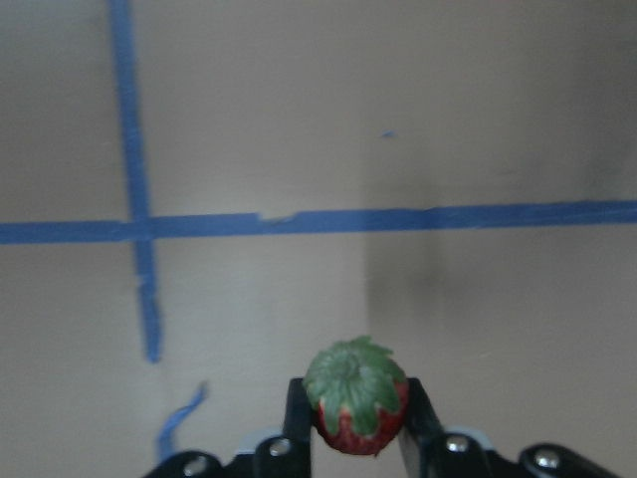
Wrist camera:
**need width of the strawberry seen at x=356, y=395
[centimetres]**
2.9 cm wide.

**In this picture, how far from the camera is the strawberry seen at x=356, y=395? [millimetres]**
I'd say 125 mm.

